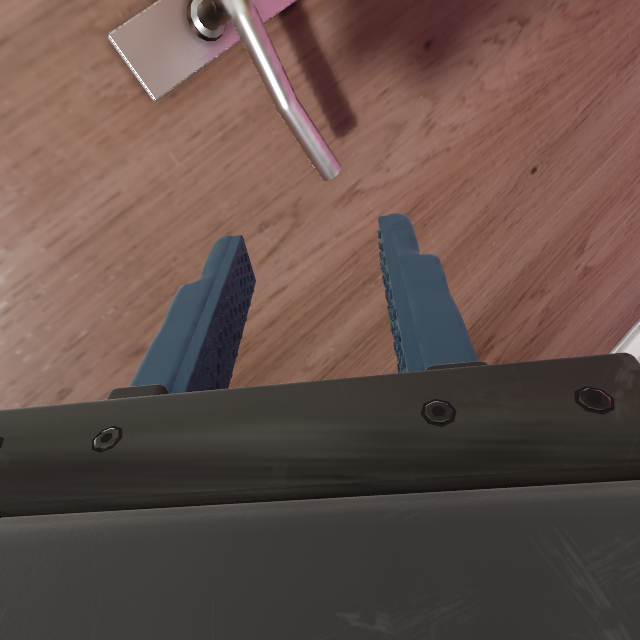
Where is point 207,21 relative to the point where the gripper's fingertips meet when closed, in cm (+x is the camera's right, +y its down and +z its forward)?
(-6.7, -15.8, 10.7)

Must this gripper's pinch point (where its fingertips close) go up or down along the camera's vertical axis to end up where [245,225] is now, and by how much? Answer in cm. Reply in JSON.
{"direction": "up", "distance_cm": 5.0}

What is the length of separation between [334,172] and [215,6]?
115mm

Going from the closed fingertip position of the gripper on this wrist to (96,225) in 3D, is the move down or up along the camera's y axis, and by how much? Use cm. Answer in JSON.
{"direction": "up", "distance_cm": 3.8}

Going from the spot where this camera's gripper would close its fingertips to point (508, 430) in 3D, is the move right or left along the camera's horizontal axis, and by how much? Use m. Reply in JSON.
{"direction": "right", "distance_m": 0.027}

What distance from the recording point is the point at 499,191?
0.469m

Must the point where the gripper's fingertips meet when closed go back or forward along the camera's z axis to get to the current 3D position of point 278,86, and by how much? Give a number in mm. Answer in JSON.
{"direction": "forward", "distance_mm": 100}

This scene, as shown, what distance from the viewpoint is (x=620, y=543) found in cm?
4.3

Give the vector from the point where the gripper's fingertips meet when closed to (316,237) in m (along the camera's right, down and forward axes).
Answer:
(-0.001, -0.048, 0.220)

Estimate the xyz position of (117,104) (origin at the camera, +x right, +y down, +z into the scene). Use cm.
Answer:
(-12.8, -13.7, 26.7)

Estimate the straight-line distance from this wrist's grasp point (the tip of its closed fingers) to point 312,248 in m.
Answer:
0.225

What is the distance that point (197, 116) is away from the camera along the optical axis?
0.292 metres

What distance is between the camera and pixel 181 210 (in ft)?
1.007

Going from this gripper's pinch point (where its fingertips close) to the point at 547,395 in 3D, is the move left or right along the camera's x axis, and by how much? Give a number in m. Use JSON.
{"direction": "right", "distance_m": 0.034}

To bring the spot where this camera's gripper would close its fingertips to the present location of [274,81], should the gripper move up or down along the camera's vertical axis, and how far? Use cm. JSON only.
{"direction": "up", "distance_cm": 11.6}

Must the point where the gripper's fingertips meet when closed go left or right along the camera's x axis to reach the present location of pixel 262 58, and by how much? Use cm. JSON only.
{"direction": "left", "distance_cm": 3.1}

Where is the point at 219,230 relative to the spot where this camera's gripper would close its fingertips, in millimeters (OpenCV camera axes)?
(-75, -44, 175)

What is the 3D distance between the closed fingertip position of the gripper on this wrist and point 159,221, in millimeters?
194
